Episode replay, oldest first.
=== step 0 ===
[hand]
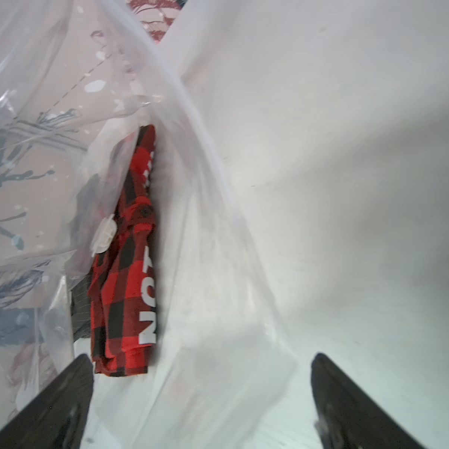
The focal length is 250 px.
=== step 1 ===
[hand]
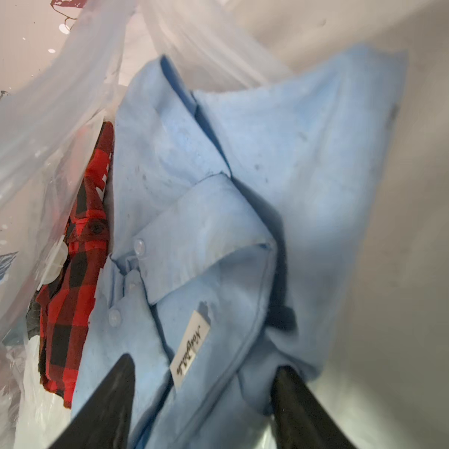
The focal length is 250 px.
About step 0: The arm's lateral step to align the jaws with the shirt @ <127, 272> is 8.5 cm to the left.
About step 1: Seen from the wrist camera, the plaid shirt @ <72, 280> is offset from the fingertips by 14.6 cm to the left.
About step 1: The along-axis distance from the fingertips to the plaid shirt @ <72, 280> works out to 17.0 cm.
